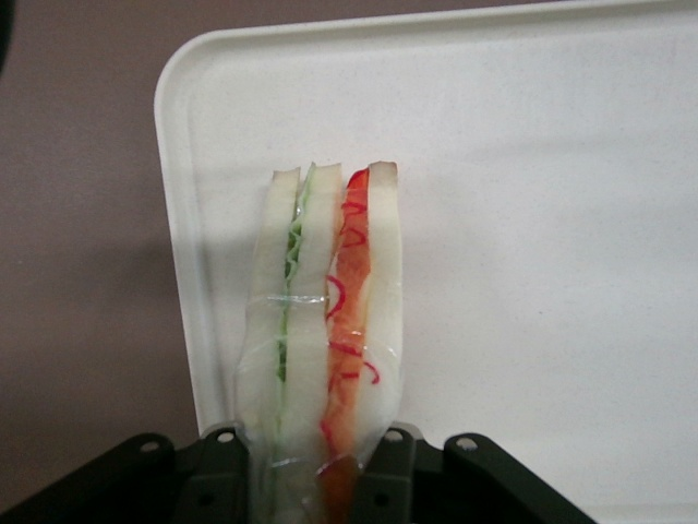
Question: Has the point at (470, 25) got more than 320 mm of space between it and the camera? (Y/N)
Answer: N.

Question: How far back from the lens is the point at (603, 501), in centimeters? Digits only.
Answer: 22.7

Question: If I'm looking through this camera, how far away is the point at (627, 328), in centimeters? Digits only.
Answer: 21.0

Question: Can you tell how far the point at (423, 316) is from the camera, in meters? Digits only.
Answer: 0.213

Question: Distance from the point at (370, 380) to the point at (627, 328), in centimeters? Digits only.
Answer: 15.9

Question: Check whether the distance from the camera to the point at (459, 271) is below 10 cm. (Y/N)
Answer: N.

